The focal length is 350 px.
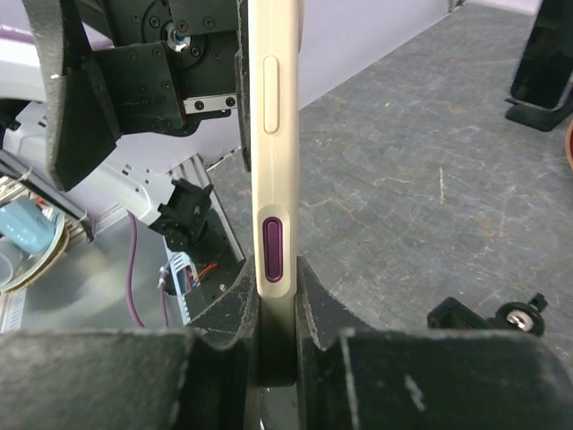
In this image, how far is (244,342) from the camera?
2.64 inches

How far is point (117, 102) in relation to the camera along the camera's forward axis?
0.209m

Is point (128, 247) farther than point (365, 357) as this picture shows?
Yes

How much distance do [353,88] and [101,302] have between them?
660 mm

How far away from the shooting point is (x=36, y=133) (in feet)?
1.313

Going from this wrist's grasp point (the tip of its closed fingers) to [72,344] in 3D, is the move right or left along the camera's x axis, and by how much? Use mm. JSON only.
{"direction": "left", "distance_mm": 19}

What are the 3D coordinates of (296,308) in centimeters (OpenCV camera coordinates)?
(0.3, 2.6, 9.8)

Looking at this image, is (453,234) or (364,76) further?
(364,76)

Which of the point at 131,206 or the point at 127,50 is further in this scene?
the point at 131,206

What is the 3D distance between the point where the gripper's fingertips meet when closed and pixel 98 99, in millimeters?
133

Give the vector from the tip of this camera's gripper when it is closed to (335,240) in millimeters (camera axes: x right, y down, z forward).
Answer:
(78, 17, 379)

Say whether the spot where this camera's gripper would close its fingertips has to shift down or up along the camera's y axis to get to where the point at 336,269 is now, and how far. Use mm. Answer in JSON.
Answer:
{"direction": "down", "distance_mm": 55}

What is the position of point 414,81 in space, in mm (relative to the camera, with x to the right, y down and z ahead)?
(255, -262, 681)

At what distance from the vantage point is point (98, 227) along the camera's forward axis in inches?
31.23

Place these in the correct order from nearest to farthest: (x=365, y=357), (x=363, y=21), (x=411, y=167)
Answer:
1. (x=365, y=357)
2. (x=411, y=167)
3. (x=363, y=21)

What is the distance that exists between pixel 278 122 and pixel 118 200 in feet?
1.459

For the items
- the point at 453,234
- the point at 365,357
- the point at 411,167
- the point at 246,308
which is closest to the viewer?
the point at 365,357

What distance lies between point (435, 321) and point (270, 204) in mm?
184

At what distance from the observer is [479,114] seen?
56.8 centimetres

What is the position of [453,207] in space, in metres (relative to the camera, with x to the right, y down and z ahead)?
(0.235, -0.012, 0.485)

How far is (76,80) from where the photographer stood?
0.167m

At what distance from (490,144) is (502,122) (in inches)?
2.02

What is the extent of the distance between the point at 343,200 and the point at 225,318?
19.65 inches

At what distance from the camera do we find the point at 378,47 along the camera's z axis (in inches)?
32.75

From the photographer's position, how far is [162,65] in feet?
0.650

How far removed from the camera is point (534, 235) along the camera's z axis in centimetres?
42.0

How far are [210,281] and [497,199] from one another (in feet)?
1.425
